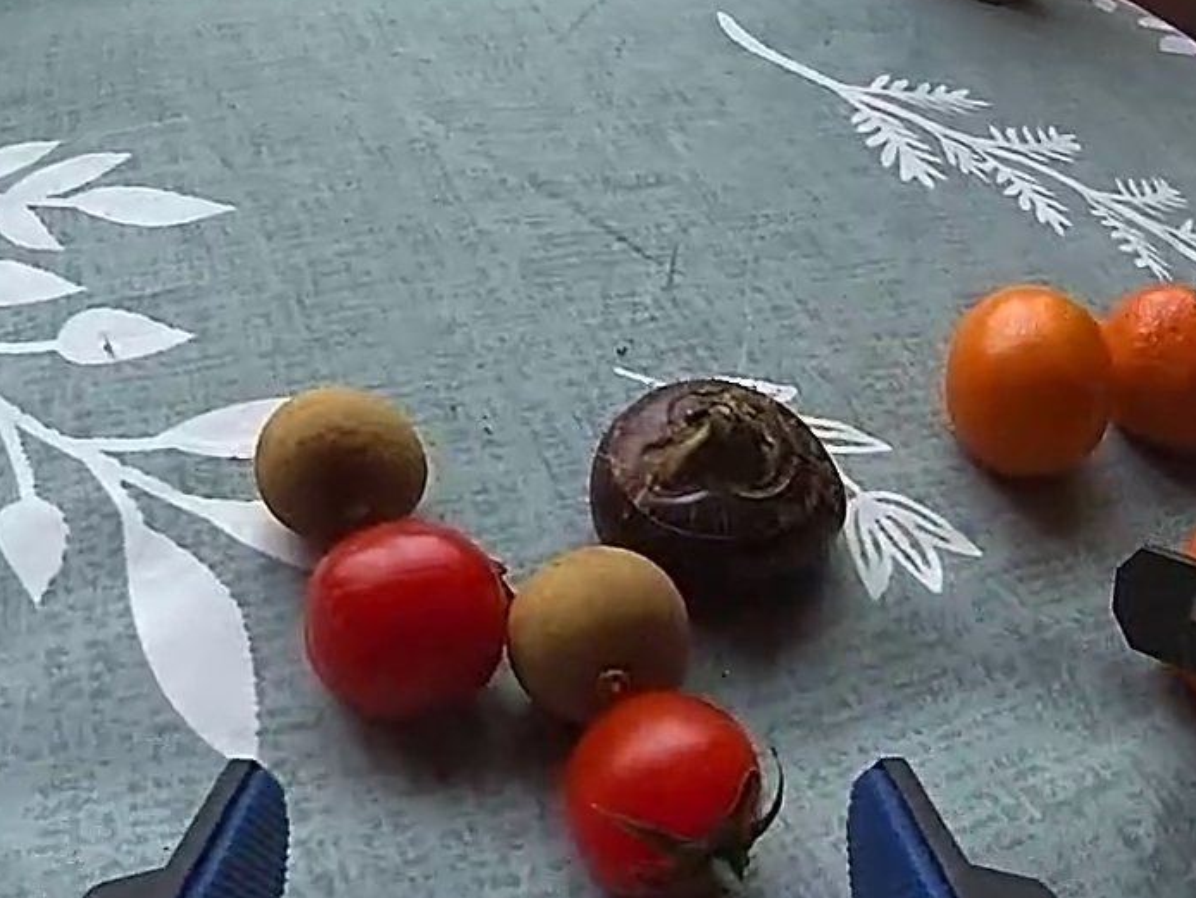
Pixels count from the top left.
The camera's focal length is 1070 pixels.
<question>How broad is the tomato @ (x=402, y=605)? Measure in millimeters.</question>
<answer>28 mm</answer>
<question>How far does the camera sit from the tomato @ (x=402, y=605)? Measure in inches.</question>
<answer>5.7 in</answer>
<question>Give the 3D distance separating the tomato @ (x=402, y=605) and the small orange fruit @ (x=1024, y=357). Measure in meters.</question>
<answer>0.125 m</answer>
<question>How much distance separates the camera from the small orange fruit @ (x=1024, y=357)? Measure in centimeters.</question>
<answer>18.7 cm</answer>
